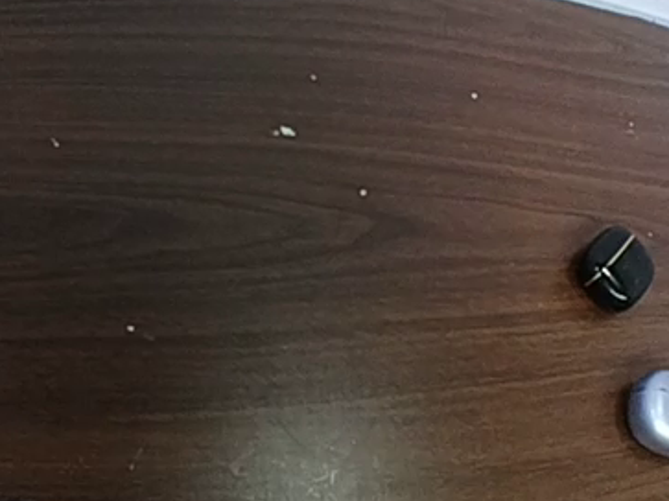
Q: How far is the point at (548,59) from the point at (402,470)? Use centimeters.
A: 33.1
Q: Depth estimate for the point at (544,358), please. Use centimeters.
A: 32.2
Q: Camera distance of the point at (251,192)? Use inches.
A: 12.6
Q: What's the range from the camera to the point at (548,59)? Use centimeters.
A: 44.7
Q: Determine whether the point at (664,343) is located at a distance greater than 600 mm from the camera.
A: no
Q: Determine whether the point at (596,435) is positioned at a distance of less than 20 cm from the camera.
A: no
